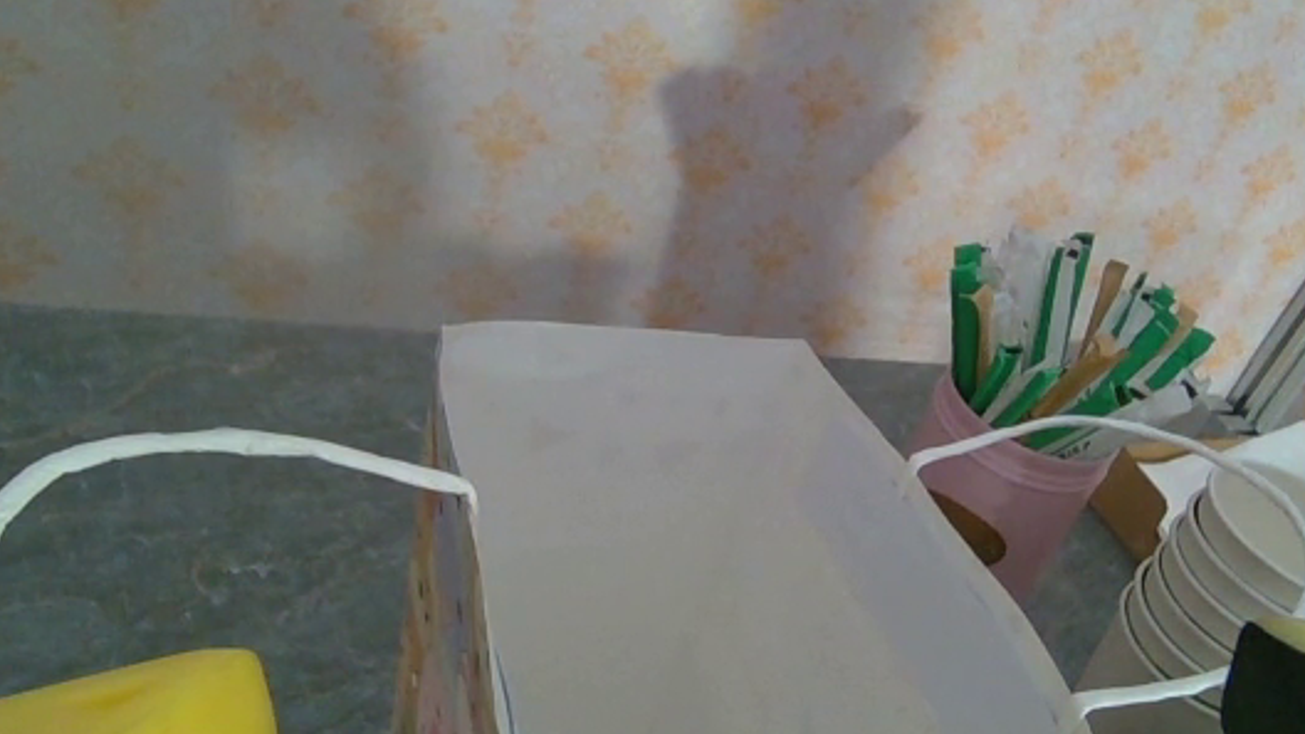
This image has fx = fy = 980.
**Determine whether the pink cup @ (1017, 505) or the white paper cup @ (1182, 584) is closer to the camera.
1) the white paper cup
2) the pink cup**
1) the white paper cup

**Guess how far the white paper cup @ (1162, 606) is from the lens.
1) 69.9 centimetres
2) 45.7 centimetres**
2) 45.7 centimetres

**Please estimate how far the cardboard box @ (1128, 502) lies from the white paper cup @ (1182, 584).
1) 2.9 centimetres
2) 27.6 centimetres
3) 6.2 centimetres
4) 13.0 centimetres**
2) 27.6 centimetres

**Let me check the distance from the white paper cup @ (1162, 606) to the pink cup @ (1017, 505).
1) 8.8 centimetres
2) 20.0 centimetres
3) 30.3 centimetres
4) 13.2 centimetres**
1) 8.8 centimetres

